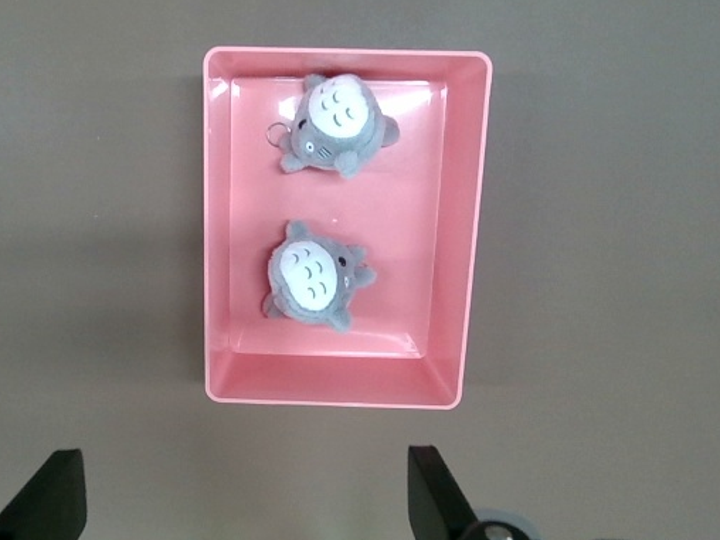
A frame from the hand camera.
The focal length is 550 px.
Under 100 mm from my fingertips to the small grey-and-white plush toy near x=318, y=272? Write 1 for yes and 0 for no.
0
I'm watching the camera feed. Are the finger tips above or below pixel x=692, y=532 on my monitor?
above
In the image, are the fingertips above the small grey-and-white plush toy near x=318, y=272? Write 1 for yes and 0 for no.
0
